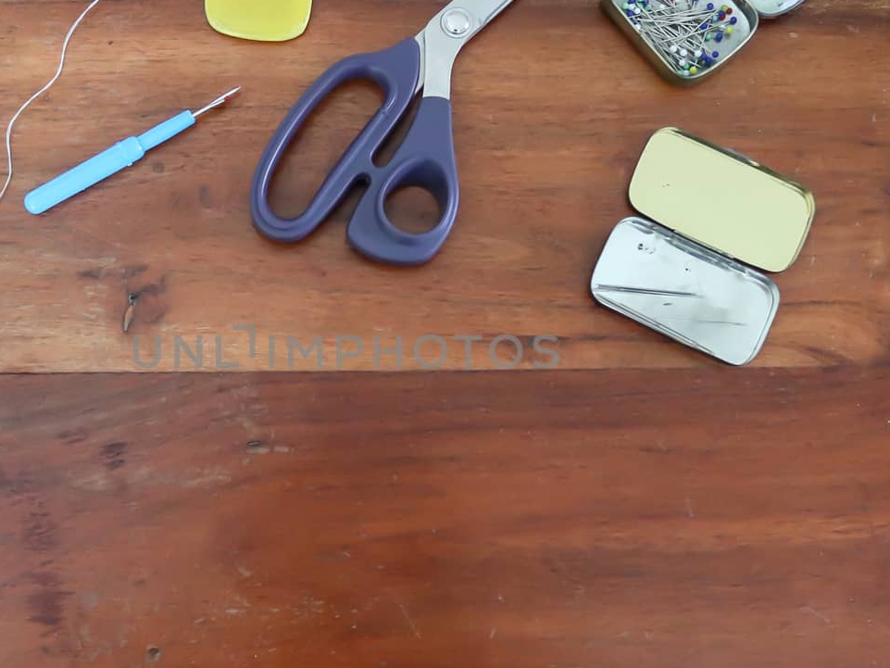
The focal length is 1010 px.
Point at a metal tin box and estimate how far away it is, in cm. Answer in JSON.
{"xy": [703, 246], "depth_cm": 40.4}
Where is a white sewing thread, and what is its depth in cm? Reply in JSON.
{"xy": [6, 141], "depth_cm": 41.7}
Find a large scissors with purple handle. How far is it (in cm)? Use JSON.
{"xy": [399, 94], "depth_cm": 40.5}
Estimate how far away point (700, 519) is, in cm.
39.1
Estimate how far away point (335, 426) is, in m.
0.398
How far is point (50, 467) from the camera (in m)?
0.396
